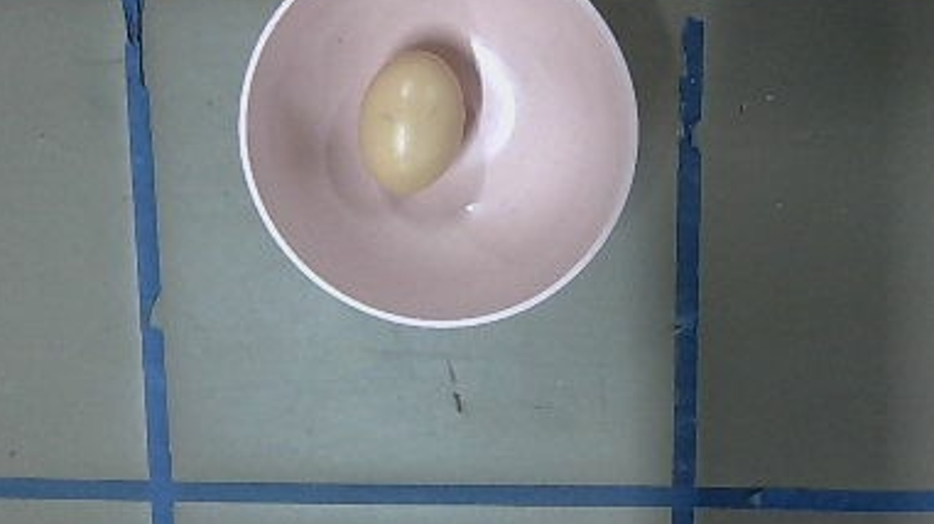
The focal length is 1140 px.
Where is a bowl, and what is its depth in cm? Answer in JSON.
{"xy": [535, 189], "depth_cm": 47.0}
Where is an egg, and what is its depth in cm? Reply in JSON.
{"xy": [408, 116], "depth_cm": 44.5}
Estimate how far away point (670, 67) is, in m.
0.481
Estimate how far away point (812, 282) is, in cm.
49.4
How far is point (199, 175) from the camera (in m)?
0.497
